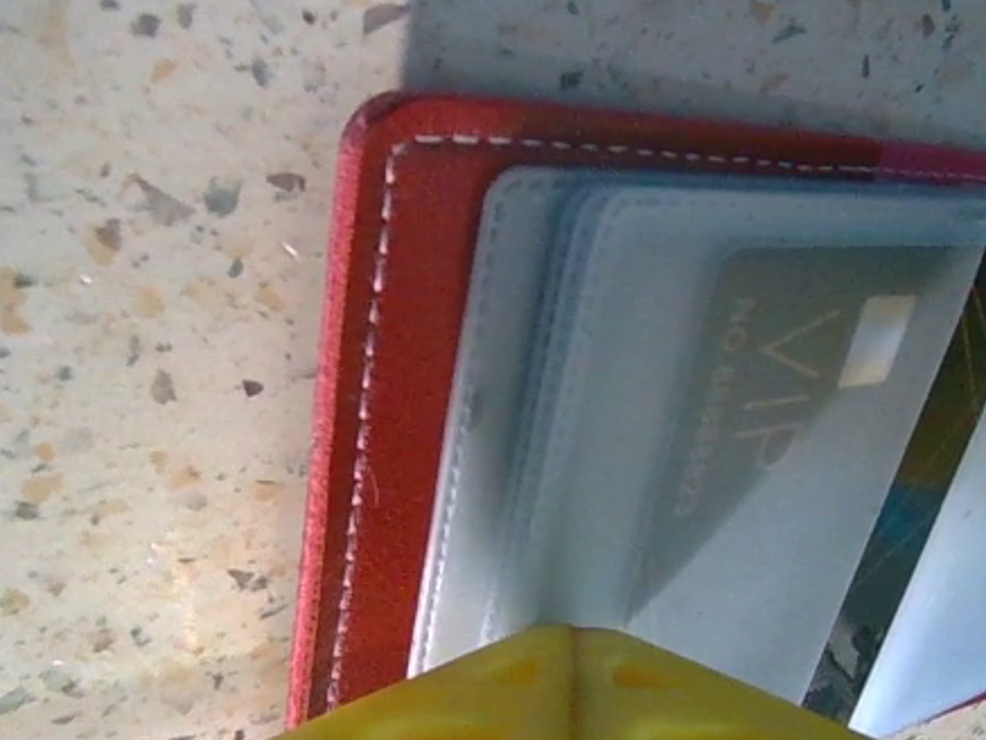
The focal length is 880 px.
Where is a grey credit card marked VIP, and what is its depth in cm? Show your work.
Position in the image: (779, 341)
Edge pixels: (674, 571), (842, 248)
Apparent size = √((842 − 674)² + (571 − 248)²) = 364 px
Actual size ≈ 3.9 cm
Depth = focal length × actual size / apparent size = 880 × 3.9 / 364 = 9.4 cm
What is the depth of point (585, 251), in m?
0.07
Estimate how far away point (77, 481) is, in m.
0.07
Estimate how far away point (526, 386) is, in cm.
7.8
